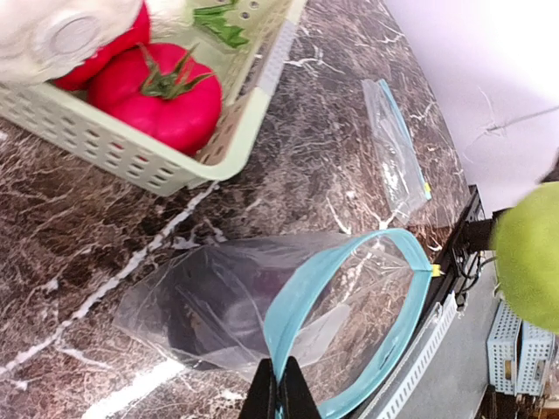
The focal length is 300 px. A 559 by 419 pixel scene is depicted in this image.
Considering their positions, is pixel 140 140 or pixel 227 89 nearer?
pixel 140 140

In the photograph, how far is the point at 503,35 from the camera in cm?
45.1

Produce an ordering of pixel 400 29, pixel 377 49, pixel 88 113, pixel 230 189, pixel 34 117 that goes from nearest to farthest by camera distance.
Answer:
pixel 88 113, pixel 34 117, pixel 230 189, pixel 377 49, pixel 400 29

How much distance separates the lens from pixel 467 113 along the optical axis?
23.48 inches

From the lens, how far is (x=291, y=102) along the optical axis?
11.49 inches

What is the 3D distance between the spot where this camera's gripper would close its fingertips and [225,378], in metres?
0.135

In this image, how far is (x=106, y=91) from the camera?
12.7 centimetres

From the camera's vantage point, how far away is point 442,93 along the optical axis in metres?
0.620

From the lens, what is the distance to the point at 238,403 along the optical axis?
0.201 meters

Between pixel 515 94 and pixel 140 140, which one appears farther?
pixel 515 94

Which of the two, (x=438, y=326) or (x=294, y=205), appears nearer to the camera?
(x=294, y=205)

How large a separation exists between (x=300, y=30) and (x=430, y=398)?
567 millimetres

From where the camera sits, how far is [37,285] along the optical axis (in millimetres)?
140

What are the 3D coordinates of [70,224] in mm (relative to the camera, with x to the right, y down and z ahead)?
(-127, 9, 159)

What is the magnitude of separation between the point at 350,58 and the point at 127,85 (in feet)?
1.157

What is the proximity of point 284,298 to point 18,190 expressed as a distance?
0.175 metres

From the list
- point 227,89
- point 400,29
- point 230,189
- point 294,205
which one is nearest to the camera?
point 227,89

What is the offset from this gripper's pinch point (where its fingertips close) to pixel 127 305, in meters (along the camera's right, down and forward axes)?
(-0.096, 0.007, 0.080)

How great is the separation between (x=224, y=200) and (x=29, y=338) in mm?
172

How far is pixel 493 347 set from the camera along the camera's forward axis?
546mm

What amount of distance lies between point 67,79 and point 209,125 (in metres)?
0.083

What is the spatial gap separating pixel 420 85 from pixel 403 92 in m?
0.116

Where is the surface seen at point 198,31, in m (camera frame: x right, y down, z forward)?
(-0.067, -0.163, 0.234)

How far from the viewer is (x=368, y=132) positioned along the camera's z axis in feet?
1.201

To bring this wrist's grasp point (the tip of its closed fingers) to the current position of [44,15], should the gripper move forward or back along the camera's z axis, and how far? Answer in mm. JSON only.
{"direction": "back", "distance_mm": 38}

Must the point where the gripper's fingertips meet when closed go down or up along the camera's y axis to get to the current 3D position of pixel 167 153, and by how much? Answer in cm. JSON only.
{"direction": "up", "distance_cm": 7.9}

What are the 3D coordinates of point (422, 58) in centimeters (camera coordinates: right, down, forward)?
(37.1, -37.6, 61.1)
